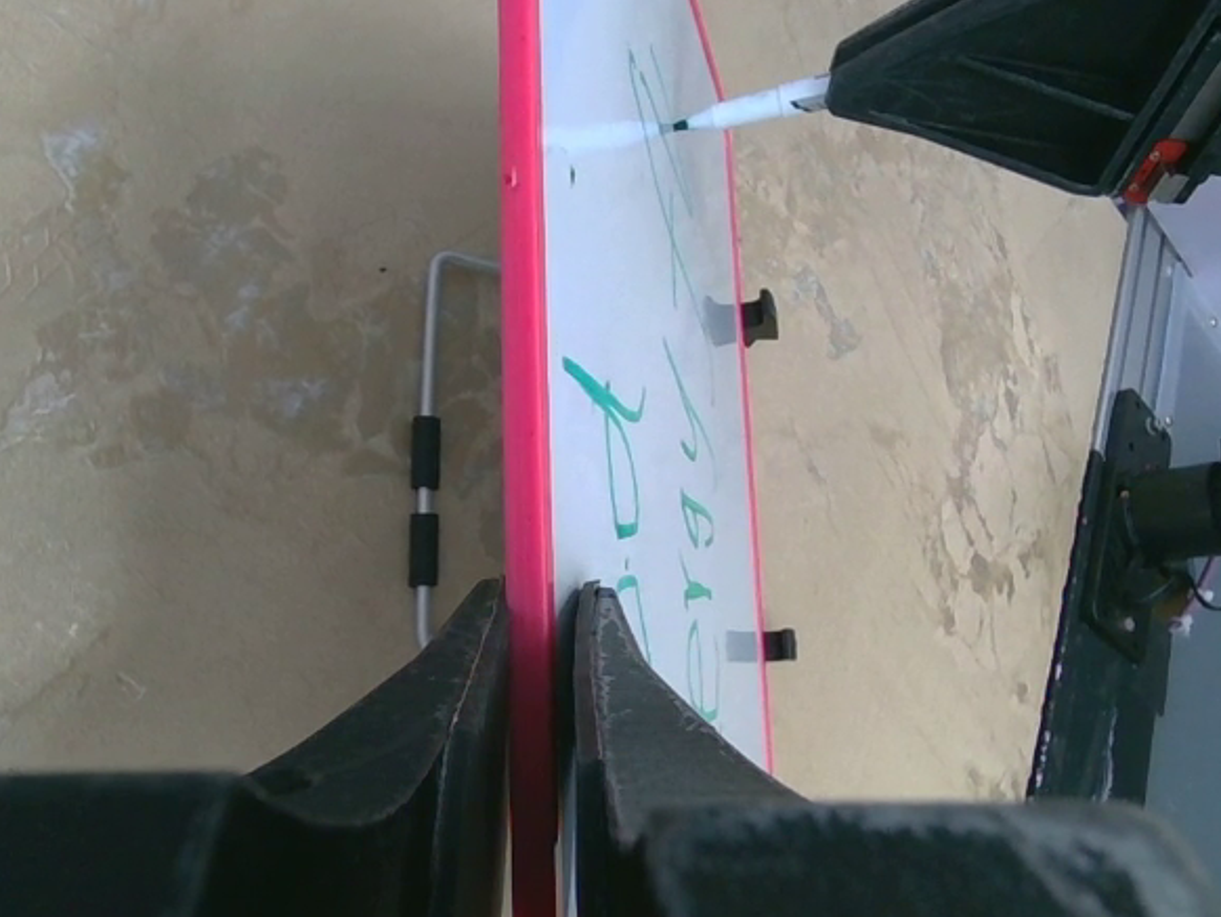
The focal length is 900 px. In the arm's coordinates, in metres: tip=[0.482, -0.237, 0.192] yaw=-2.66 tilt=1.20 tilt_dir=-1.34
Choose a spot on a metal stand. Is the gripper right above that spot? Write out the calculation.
Metal stand: pixel (424, 471)
Spot straight below the gripper: (276, 657)
Gap right in the image ≈ 0.045 m
Gap up in the image ≈ 0.067 m
Image right, in the arm's axes = (cos(yaw), sin(yaw)) = (cos(-2.66), sin(-2.66)) = (-0.886, -0.463)
Image up, in the arm's axes = (-sin(yaw), cos(yaw)) = (0.463, -0.886)
Move = gap right × image right + gap up × image up = 0.045 × (-0.886, -0.463) + 0.067 × (0.463, -0.886) = (-0.009, -0.080) m
Target = tip + move = (0.482, -0.237) + (-0.009, -0.080) = (0.473, -0.317) m
Length of the move = √((-0.009)² + (-0.080)²) = 0.081 m
Lined up (within 0.02 m)? 0.081 ≥ 0.02, so no
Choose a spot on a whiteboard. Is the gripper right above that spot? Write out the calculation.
Whiteboard: pixel (523, 261)
Spot straight below the gripper: (276, 657)
Gap right in the image ≈ -0.016 m (measured parallel to the ground, though from here the point appears right of the landing spot)
Gap up in the image ≈ 0.049 m
Image right, in the arm's axes = (cos(yaw), sin(yaw)) = (cos(-2.66), sin(-2.66)) = (-0.886, -0.463)
Image up, in the arm's axes = (-sin(yaw), cos(yaw)) = (0.463, -0.886)
Move = gap right × image right + gap up × image up = -0.016 × (-0.886, -0.463) + 0.049 × (0.463, -0.886) = (0.037, -0.036) m
Target = tip + move = (0.482, -0.237) + (0.037, -0.036) = (0.519, -0.273) m
Length of the move = √(0.037² + (-0.036)²) = 0.052 m
Lined up (within 0.02 m)? 0.052 ≥ 0.02, so no
